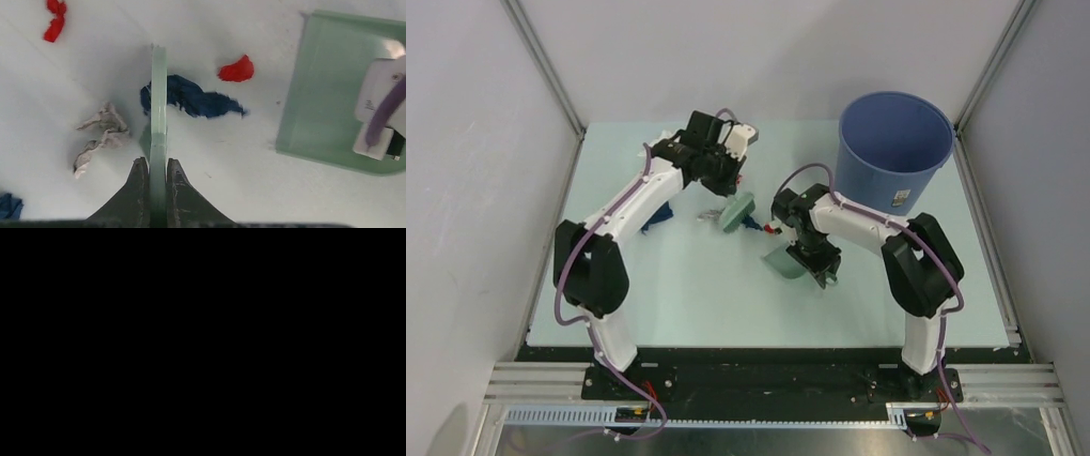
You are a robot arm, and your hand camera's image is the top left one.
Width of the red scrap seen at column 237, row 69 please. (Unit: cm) 2.0 centimeters
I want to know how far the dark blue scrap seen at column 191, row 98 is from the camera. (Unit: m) 0.294 meters
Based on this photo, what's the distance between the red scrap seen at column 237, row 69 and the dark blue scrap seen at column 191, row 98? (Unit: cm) 5.4 centimeters
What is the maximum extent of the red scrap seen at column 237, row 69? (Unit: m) 0.034 meters
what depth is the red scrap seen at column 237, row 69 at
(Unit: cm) 29.6 centimeters
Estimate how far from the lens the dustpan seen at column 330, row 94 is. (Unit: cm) 30.5 centimeters
